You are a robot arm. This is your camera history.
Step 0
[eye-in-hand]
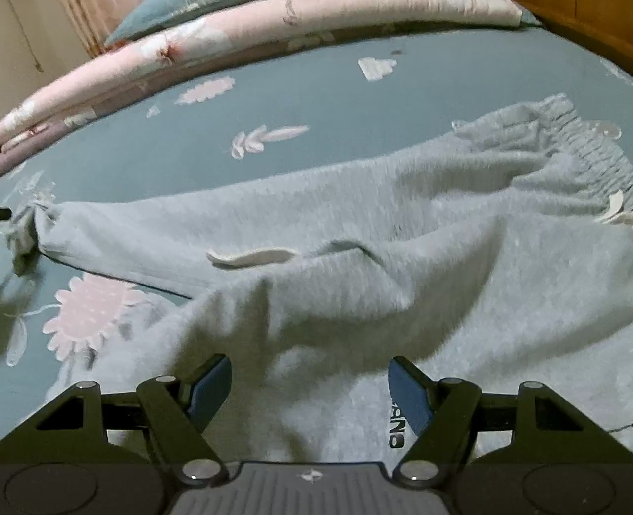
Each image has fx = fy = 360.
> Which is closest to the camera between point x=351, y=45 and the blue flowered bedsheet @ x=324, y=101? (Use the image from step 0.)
The blue flowered bedsheet @ x=324, y=101
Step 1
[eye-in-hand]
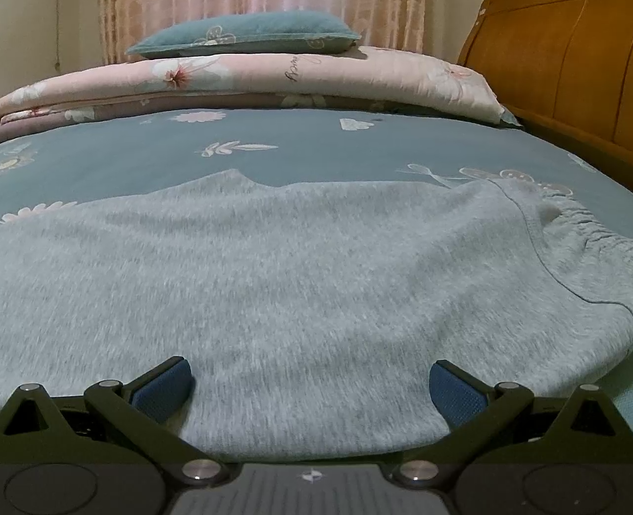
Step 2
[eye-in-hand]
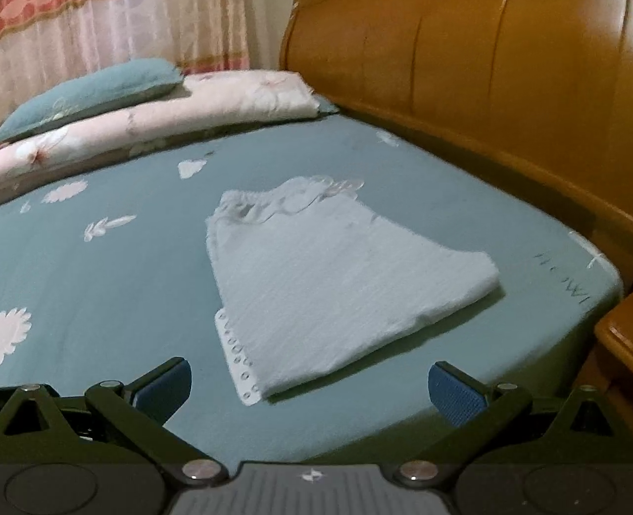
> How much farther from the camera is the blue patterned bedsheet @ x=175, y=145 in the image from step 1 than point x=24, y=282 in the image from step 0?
6.2 inches
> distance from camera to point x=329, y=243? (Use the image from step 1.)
Approx. 9.4 inches
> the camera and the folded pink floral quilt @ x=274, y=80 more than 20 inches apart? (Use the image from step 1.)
Yep
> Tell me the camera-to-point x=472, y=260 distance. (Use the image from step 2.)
Approx. 14.1 inches
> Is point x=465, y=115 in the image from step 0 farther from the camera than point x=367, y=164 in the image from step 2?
Nope
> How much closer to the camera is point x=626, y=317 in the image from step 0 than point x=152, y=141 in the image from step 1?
16.1 inches
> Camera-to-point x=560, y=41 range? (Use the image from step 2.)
Approx. 16.1 inches
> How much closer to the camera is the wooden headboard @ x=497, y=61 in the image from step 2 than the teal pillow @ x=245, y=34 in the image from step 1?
14.7 inches
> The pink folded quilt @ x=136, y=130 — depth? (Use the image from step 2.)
Approx. 37.4 inches
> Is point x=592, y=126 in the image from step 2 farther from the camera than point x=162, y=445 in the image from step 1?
Yep
